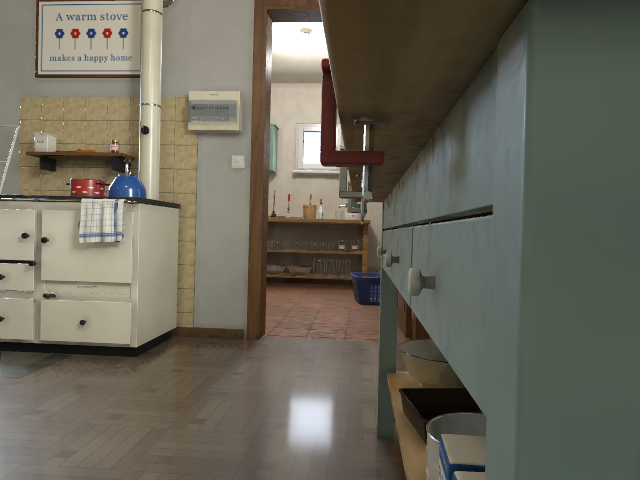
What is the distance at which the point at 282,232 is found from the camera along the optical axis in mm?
6620

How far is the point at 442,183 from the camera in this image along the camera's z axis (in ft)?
1.54

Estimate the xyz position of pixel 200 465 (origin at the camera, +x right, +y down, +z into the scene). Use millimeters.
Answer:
(-340, 642, 1422)

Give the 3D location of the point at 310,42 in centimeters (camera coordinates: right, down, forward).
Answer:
(-9.2, -190.6, 481.8)

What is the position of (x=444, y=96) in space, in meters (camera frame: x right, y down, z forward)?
(0.098, -0.113, 0.395)

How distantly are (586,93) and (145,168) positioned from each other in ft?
9.77

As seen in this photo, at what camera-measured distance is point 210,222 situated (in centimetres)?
312.4

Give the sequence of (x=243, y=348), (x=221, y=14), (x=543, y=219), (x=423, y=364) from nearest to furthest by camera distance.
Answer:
(x=543, y=219), (x=423, y=364), (x=243, y=348), (x=221, y=14)

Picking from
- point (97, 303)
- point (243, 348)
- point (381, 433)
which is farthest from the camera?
point (243, 348)

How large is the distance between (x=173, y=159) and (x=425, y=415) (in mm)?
2418

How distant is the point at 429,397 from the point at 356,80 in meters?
1.08

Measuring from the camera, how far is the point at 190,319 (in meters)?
3.13

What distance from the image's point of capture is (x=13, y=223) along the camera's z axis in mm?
2581

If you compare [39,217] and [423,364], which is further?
[39,217]

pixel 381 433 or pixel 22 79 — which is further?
pixel 22 79

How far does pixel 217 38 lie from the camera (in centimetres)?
310.7

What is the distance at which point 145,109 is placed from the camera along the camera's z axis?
9.657ft

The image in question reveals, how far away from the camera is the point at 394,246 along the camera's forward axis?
1088 millimetres

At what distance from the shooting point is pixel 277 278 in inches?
261.13

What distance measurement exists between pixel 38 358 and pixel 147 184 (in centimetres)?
109.7

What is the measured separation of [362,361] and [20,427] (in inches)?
61.38

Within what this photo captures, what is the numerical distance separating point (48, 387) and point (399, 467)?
1.50 metres

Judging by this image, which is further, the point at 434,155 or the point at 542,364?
the point at 434,155
